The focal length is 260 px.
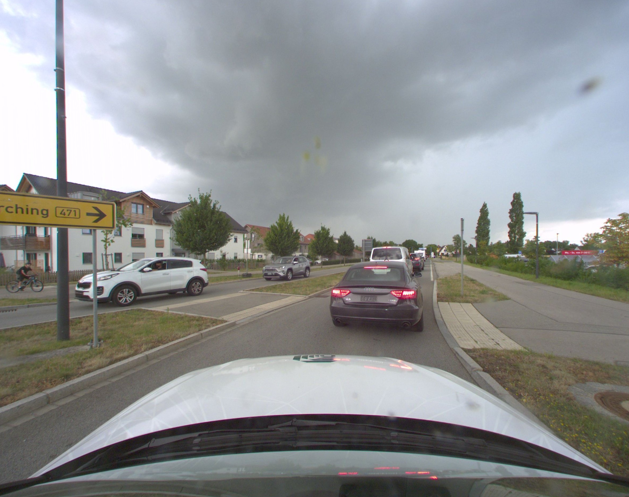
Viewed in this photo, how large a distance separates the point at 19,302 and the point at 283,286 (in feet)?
33.9

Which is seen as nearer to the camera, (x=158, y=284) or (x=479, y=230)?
(x=158, y=284)

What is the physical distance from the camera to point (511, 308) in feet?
22.2

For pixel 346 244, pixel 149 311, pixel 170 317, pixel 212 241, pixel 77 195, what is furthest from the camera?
pixel 346 244

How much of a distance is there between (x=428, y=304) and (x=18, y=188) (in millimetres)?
38204

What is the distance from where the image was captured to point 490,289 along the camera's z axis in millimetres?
10365

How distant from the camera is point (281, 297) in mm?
9820

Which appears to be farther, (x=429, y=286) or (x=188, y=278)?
(x=429, y=286)

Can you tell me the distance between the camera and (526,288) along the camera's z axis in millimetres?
11099

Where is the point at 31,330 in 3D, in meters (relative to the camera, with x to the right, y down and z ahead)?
(-5.88, 1.68, 5.23)

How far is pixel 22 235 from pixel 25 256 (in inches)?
84.2

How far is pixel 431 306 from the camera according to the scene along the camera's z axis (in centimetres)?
746

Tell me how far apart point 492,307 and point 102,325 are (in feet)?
31.8

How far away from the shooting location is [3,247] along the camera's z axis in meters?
25.4

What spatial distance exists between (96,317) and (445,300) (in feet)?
31.8

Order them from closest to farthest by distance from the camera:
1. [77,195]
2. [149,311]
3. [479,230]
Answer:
[149,311] → [77,195] → [479,230]

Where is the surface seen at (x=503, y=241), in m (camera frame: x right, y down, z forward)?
(32.02, -1.20, 44.49)

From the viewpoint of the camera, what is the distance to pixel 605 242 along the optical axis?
59.0 ft

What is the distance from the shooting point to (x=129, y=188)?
4297mm

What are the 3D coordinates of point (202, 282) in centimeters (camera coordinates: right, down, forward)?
(-482, 146, 1101)

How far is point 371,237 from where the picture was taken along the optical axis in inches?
2943

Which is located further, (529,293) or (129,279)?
(529,293)

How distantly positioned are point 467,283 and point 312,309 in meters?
9.18
